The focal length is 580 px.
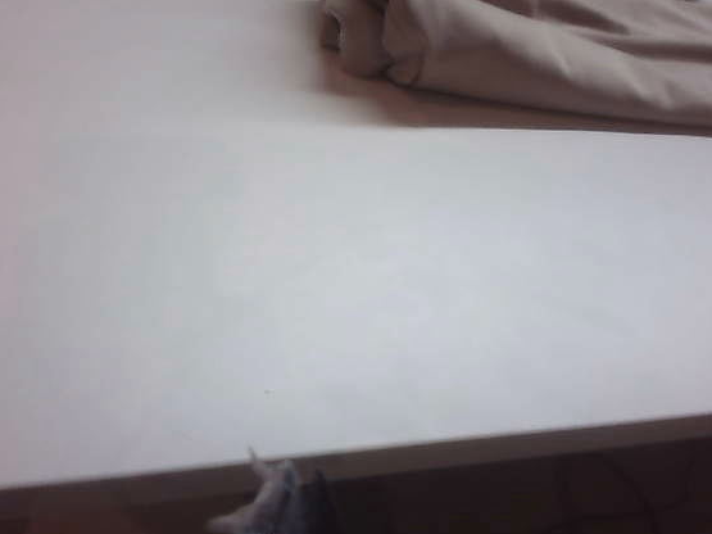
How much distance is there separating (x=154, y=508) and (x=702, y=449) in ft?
0.726

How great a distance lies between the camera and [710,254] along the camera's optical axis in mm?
309

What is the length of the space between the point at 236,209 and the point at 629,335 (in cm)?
18.5

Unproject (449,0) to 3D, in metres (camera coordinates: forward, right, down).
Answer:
(0.327, 0.053, -0.150)

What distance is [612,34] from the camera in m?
0.445

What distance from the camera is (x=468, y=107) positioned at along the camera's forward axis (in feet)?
1.192

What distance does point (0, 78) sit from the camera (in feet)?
0.979

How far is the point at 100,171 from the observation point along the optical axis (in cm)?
26.7

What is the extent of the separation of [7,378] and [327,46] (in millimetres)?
276

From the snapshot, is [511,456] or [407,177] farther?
[407,177]

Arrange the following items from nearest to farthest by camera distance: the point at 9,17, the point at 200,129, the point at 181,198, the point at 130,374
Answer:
the point at 130,374, the point at 181,198, the point at 200,129, the point at 9,17

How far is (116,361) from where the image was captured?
20.7 cm

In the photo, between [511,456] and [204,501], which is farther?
[511,456]

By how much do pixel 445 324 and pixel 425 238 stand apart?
5.0cm

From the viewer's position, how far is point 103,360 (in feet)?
0.678

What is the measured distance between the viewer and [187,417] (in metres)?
0.198

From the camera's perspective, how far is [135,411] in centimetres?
19.7

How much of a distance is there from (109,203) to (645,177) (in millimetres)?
295

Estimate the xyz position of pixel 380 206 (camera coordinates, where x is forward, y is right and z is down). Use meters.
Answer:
(0.288, 0.012, -0.030)

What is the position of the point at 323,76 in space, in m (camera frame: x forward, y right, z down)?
(0.357, -0.020, -0.117)

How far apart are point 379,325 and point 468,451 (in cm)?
5.9

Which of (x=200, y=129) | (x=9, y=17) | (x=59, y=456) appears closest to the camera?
(x=59, y=456)

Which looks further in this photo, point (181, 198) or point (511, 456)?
point (181, 198)
